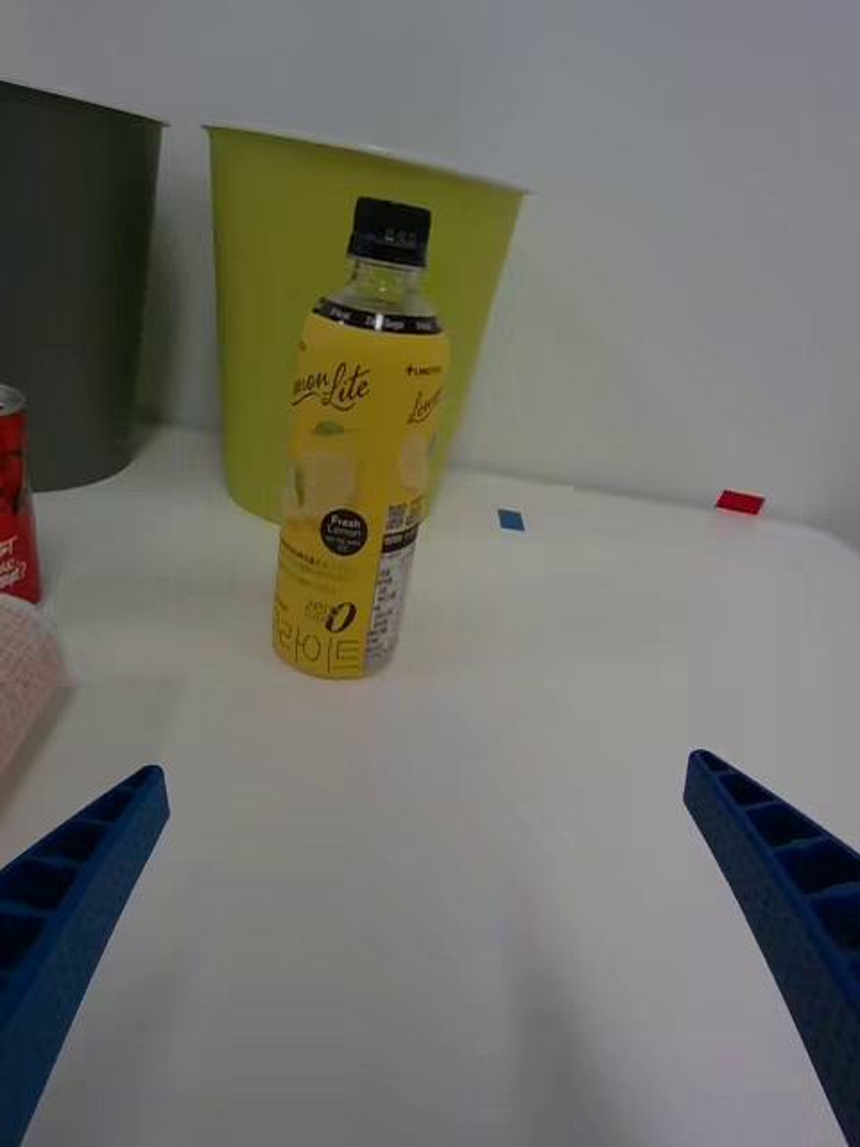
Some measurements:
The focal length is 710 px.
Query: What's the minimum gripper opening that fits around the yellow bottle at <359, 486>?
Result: I'd estimate 5.8 cm.
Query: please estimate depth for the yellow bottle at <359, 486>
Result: Approximately 28.7 cm.
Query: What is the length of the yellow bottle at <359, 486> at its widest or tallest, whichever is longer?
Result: Maybe 20.5 cm.
